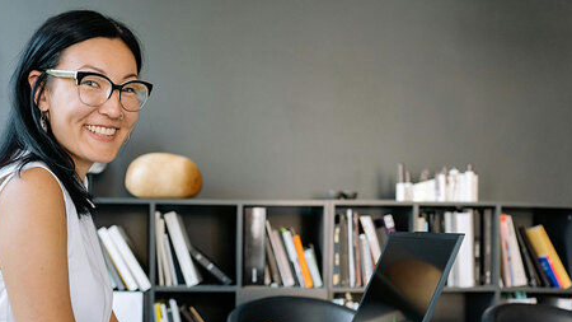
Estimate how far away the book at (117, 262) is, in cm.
286.5
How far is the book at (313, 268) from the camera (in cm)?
296.1
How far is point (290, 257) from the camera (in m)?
2.953
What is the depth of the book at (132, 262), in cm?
286.5
